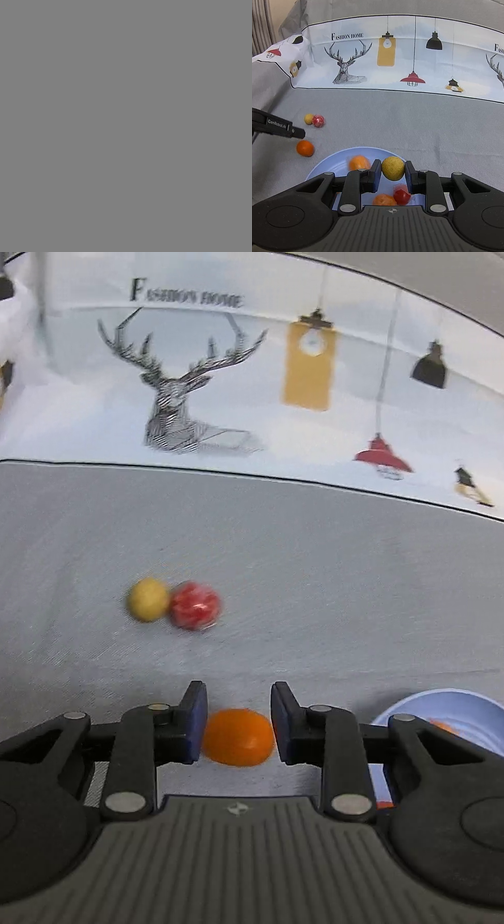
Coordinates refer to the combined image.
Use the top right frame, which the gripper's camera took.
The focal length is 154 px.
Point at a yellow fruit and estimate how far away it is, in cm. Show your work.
Pixel: (393, 167)
Opposite edges: (393, 156), (393, 181)
Size in the image = 181 - 156 = 25 px
Physical size ≈ 2.2 cm
Distance from the camera = focal length · physical size / size in the image = 154 · 2.2 / 25 = 13.6 cm
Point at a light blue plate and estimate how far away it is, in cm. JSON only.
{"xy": [321, 167], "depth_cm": 24.4}
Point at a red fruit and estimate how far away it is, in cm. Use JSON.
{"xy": [402, 196], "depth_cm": 20.6}
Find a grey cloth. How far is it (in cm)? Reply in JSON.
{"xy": [456, 134], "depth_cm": 31.9}
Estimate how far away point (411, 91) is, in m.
0.441
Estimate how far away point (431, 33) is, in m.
0.446
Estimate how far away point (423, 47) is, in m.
0.472
